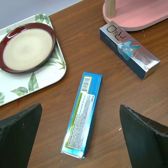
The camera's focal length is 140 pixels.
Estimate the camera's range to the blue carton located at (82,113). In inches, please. The camera is 11.8 inches from the blue carton located at (82,113).
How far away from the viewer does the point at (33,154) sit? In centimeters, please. Close to 32.2 centimeters.
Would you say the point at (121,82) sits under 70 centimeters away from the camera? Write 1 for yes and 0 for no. 1
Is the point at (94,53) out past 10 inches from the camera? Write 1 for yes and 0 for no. 1
